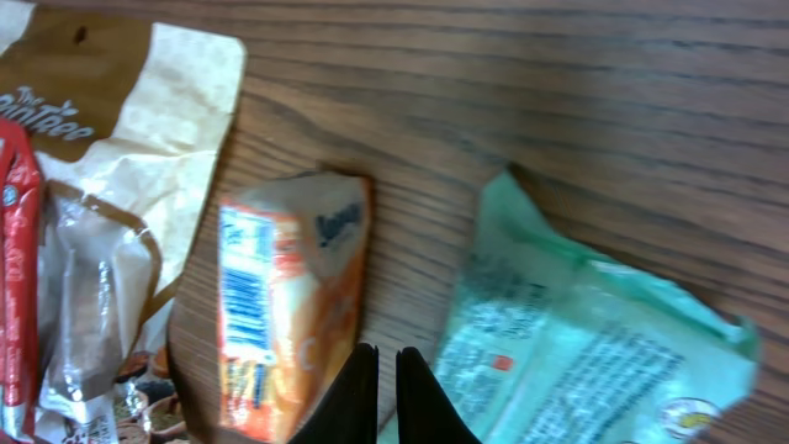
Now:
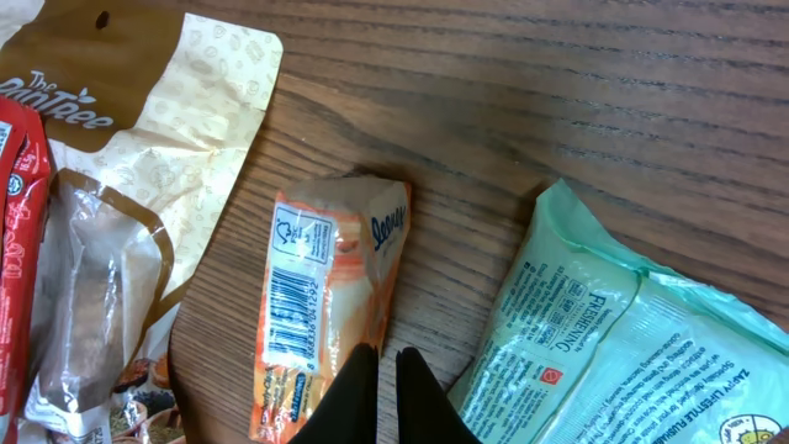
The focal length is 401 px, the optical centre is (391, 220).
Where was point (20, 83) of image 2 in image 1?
[10, 99]
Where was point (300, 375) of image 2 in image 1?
[258, 366]
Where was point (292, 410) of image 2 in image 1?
[254, 398]
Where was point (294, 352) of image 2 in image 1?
[250, 344]
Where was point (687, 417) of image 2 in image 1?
[629, 401]
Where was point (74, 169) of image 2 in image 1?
[58, 179]
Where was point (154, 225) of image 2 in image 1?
[139, 227]
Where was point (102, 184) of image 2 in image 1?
[85, 191]
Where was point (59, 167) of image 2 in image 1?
[47, 177]
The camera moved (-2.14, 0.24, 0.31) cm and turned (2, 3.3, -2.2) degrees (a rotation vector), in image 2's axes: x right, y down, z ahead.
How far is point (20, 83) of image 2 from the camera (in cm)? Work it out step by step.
In image 1: (10, 99)
Lens distortion: small
Without the rotation = (10, 99) rotated by (-2, -3.3, 2.2) degrees = (-27, 92)
Shift in x = -27 - 20 = -47 px
Pixels from centre = -27 - 391 = -418 px
Depth = (focal length * move right - pixels from centre * move ahead) / shift = (401 * (-2.14) - (-418) * 0.31) / (-47) = (-858.14 - (-129.58)) / (-47) = -728.56 / (-47) = 15.5 cm
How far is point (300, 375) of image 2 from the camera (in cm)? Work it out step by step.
In image 1: (258, 366)
Lens distortion: small
Without the rotation = (258, 366) rotated by (-2, -3.3, 2.2) degrees = (224, 380)
Shift in x = 224 - 300 = -76 px
Pixels from centre = 224 - 391 = -167 px
Depth = (focal length * move right - pixels from centre * move ahead) / shift = (401 * (-2.14) - (-167) * 0.31) / (-76) = (-858.14 - (-51.77)) / (-76) = -806.37 / (-76) = 10.6 cm
